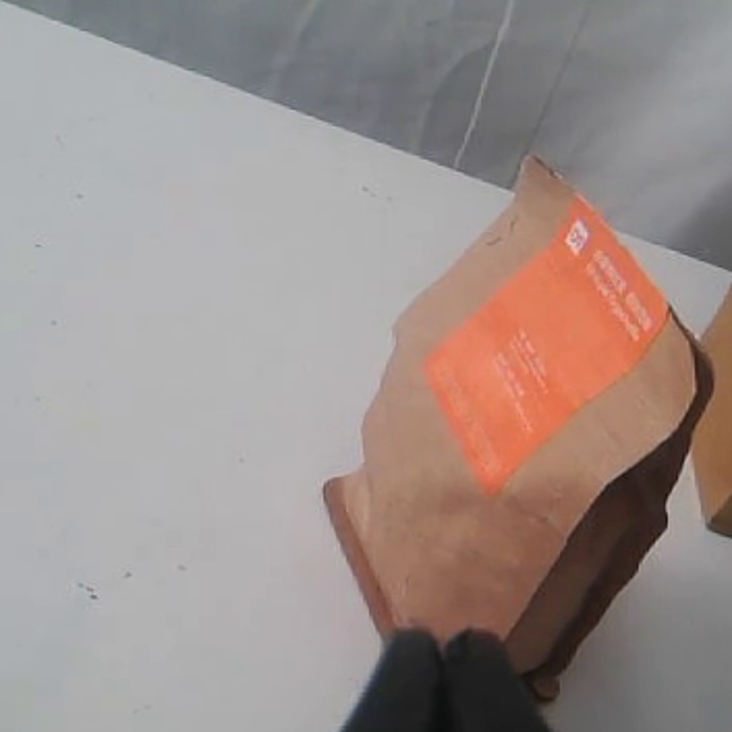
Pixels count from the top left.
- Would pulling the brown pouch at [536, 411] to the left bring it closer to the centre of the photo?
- Yes.
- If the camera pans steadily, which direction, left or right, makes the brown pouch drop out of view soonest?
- Left.
